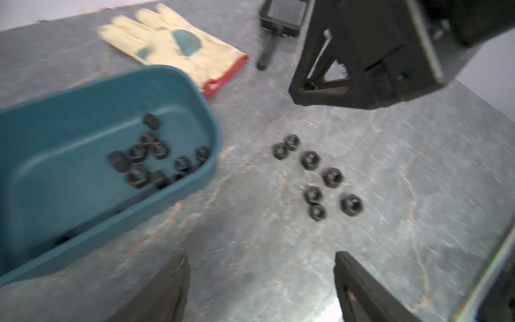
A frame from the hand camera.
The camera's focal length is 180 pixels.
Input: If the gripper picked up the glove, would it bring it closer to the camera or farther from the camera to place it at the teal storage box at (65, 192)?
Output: closer
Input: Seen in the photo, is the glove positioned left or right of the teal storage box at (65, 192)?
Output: right
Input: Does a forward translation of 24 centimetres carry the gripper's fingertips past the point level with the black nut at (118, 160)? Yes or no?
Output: yes
